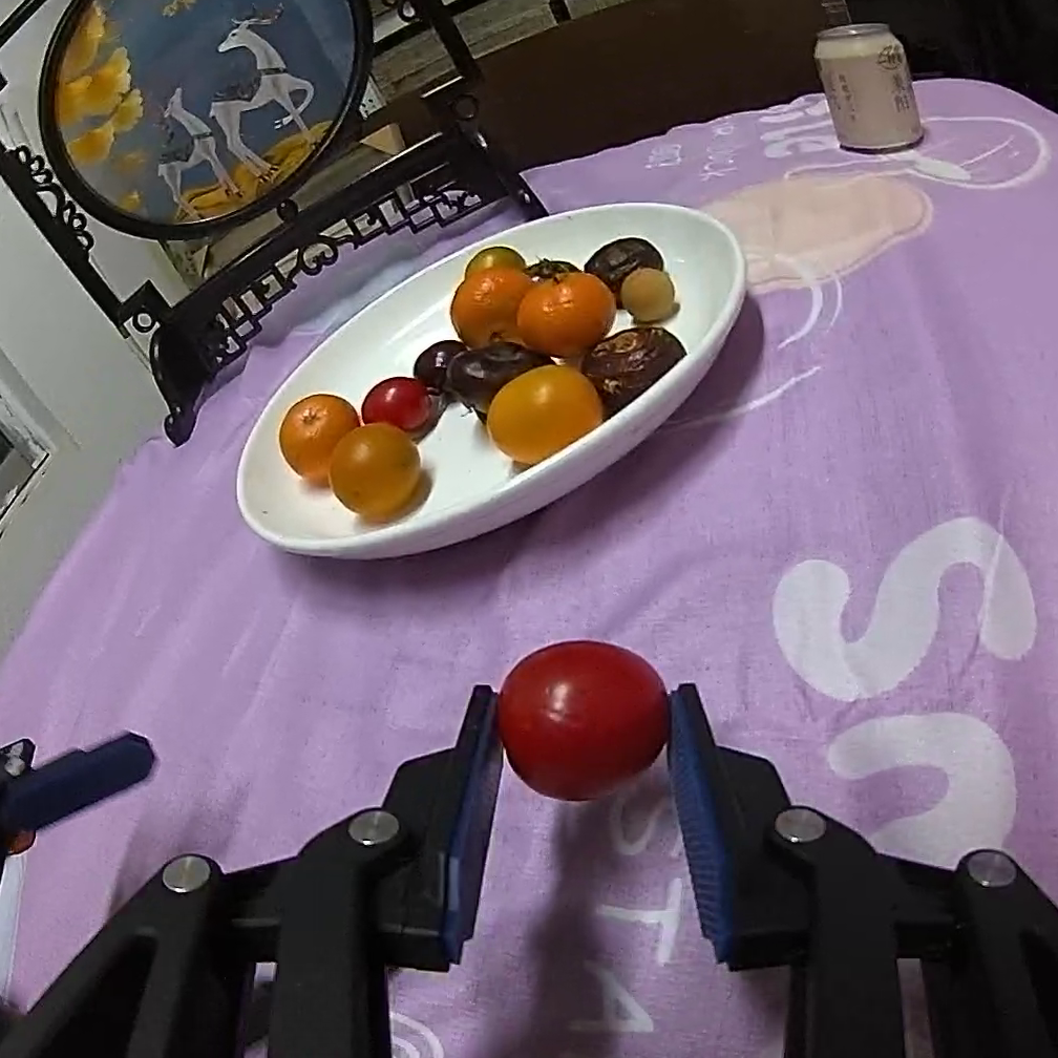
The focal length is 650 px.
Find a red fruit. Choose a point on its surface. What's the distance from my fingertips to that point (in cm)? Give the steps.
Where the fingertips would meet: pixel (595, 721), depth: about 12.9 cm
Red fruit: pixel (584, 711), depth: about 10.9 cm
Forward = object depth - fingertip depth = 10.9 - 12.9 = -2.0 cm
Right of the fingertips: about -0.2 cm
Down from the fingertips: about -0.8 cm
Straight-line distance = sqrt(forward^2 + right^2 + down^2) = sqrt((-2.0)^2 + (-0.2)^2 + (-0.8)^2) = 2.2 cm
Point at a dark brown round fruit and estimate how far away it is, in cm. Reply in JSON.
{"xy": [625, 365], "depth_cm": 22.3}
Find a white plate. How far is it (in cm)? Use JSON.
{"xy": [402, 313], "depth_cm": 36.7}
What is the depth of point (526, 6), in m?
0.867
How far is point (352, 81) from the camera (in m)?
0.407
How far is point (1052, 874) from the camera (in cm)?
9.3
